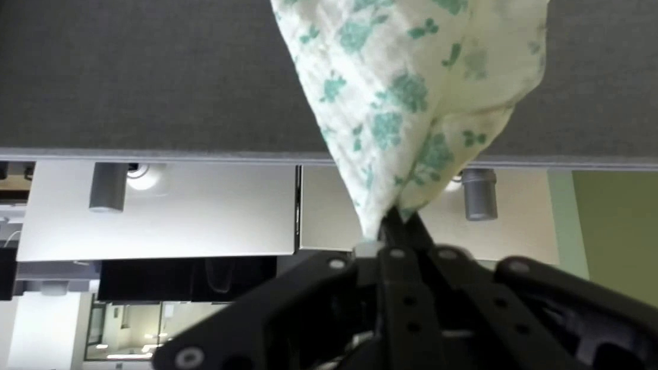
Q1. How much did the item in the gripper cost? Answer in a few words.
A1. Can't tell from the photo

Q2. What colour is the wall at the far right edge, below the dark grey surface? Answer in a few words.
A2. Olive green

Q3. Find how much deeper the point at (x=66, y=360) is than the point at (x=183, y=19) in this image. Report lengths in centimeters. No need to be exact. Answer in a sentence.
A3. The extra depth of the point at (x=66, y=360) over the point at (x=183, y=19) is 276 cm.

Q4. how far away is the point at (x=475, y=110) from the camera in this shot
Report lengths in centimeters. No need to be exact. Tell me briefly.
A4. The scene depth at the point at (x=475, y=110) is 15 cm.

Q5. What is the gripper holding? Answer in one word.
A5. Cloth

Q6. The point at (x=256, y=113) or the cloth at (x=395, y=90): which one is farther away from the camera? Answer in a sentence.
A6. Of the two, the point at (x=256, y=113) and the cloth at (x=395, y=90), the farther is the point at (x=256, y=113).

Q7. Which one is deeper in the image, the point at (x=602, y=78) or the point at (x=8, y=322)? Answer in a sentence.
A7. Comparing how far the point at (x=8, y=322) and the point at (x=602, y=78) are from the camera, the farther is the point at (x=8, y=322).

